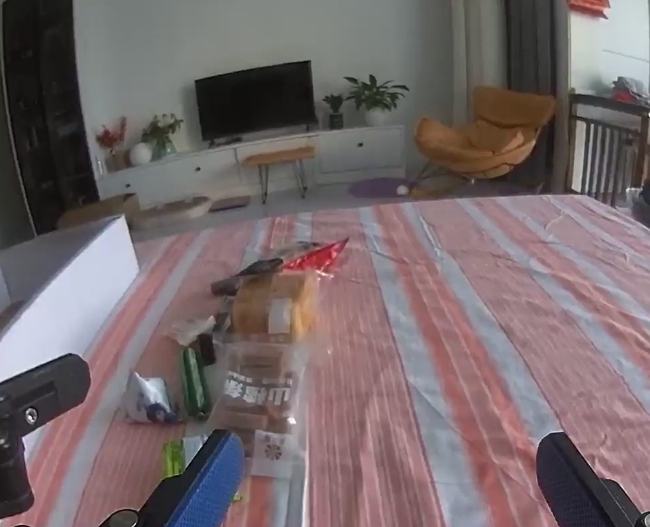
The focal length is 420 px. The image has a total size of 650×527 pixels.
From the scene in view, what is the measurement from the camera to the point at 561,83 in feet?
6.961

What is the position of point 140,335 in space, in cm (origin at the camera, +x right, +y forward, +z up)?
(-22.2, 45.7, -7.9)

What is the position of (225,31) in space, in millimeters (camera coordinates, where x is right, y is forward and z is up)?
(-795, 2733, 1760)

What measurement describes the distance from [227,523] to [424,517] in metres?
0.128

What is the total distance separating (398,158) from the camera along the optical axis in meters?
2.943

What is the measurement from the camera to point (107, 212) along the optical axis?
108.03 inches

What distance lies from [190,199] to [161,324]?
2.712 meters

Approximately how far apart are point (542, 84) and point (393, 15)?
1.209 m

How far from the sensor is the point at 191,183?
2.984 metres

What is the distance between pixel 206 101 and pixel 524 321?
3.050 meters

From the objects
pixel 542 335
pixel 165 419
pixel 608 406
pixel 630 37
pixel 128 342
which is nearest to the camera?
pixel 608 406

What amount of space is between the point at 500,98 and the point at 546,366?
8.377ft

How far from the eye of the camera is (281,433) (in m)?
0.281

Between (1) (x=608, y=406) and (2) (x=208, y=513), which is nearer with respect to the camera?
(2) (x=208, y=513)

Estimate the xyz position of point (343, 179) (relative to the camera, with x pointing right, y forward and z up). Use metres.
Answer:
(0.124, 2.984, 0.616)

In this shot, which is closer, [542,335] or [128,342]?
[542,335]

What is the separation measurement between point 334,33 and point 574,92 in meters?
1.716

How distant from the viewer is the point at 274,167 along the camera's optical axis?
9.578ft

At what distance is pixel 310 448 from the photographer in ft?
0.918

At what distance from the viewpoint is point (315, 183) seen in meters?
2.989

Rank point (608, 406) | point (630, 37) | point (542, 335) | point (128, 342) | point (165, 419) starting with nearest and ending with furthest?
point (608, 406), point (165, 419), point (542, 335), point (128, 342), point (630, 37)

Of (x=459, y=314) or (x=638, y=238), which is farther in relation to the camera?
(x=638, y=238)

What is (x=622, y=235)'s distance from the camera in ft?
1.850
